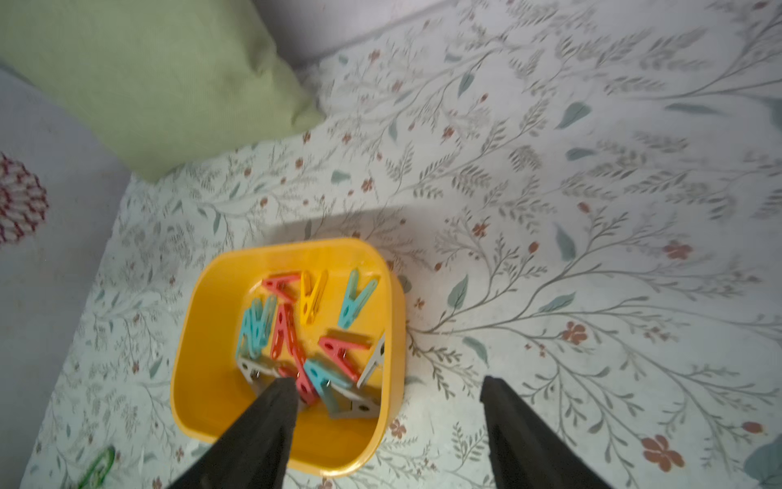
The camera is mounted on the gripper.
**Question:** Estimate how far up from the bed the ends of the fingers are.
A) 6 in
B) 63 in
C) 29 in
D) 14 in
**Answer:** A)

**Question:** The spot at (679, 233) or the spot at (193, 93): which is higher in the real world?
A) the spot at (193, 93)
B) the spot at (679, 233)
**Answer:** A)

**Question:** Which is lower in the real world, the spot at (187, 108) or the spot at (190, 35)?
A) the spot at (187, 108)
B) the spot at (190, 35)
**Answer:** A)

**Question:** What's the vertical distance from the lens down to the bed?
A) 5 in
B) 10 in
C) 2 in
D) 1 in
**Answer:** B)

